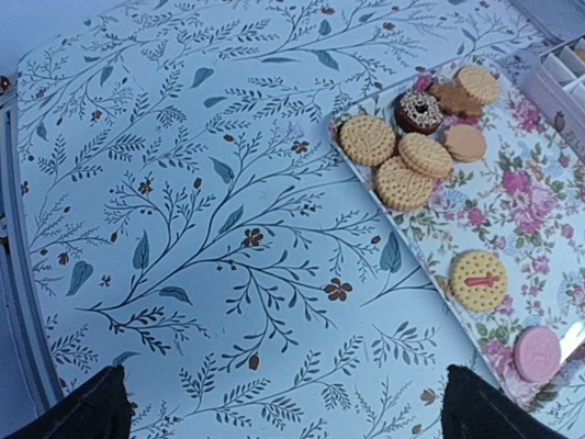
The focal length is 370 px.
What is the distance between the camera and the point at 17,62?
15.40 inches

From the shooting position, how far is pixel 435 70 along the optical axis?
33.1cm

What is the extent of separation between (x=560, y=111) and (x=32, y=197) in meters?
0.525

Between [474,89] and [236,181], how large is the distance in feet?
0.819

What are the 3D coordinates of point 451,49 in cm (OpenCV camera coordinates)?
(18.2, -19.0, 36.8)

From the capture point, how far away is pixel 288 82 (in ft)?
1.140

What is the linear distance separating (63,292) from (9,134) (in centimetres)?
24.0

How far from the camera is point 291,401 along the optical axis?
239 mm

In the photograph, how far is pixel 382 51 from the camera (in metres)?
0.365

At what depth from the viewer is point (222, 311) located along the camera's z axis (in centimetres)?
26.4

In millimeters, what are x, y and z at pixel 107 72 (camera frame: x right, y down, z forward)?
(-209, -163, 363)

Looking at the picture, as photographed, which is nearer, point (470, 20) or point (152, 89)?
point (152, 89)

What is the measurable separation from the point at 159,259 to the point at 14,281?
0.186 meters

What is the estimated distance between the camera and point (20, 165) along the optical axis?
319mm

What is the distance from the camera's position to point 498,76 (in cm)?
34.5

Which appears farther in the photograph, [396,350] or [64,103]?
[64,103]

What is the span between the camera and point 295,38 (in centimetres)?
37.3

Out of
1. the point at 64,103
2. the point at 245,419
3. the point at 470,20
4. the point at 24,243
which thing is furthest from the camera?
the point at 470,20

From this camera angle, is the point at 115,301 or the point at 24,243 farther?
the point at 24,243

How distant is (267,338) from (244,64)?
0.266 m

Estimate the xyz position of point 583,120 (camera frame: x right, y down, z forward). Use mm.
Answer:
(278, -91, 273)

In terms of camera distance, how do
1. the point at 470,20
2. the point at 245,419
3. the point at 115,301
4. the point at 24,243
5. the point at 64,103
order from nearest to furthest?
the point at 245,419, the point at 115,301, the point at 24,243, the point at 64,103, the point at 470,20

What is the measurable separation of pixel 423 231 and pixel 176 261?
19.4 centimetres
